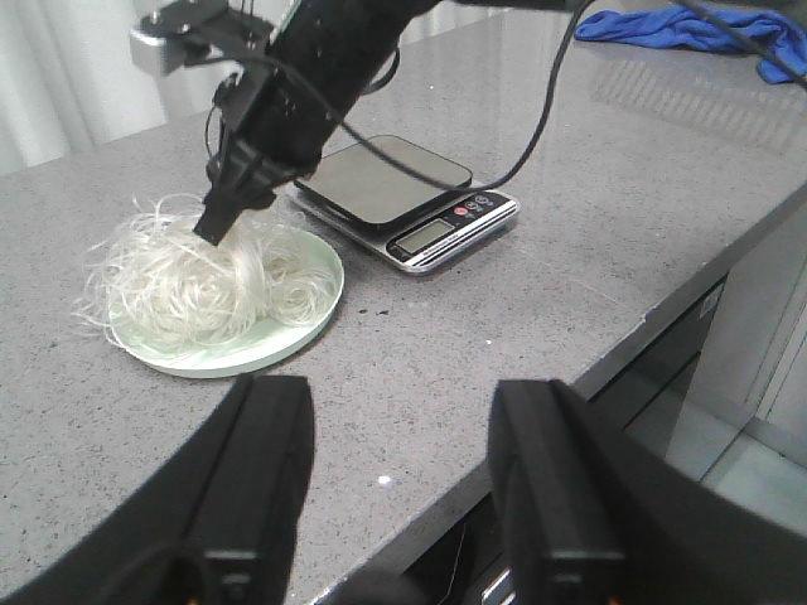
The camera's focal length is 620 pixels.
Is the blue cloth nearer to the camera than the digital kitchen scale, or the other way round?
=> The digital kitchen scale
